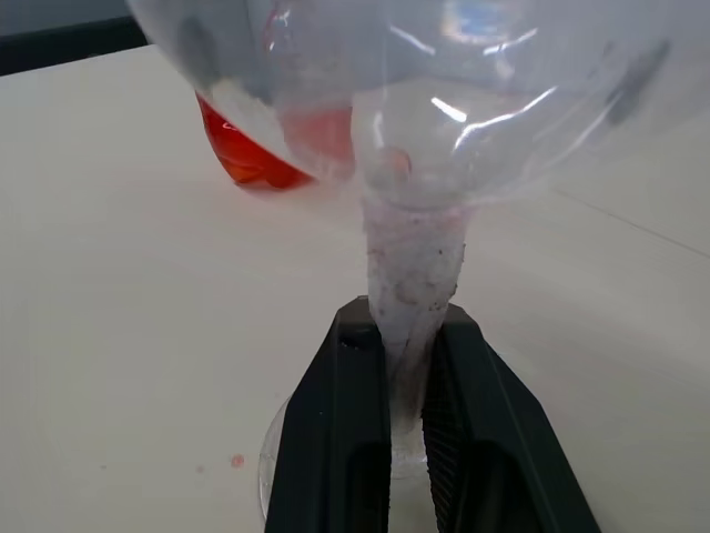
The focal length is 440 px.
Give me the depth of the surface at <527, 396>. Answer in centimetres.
6.5 cm, roughly.
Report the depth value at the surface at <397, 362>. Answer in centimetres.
I'd estimate 7.4 cm.
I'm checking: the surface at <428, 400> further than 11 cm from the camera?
No
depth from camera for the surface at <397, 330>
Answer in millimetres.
Depth: 71 mm.
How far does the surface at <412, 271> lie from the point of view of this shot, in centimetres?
It's roughly 6.5 cm from the lens.
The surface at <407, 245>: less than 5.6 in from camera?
Yes
